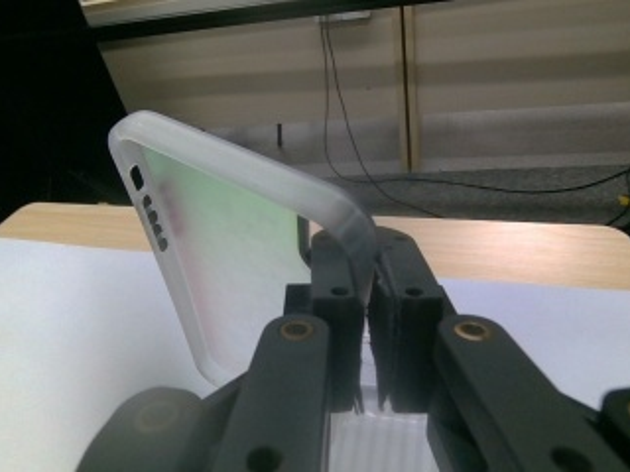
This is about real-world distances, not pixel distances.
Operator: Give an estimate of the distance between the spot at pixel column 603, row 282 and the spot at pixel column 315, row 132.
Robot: about 1.74 m
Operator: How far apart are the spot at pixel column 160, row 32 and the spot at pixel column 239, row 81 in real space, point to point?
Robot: about 0.48 m
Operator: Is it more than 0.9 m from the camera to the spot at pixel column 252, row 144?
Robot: yes
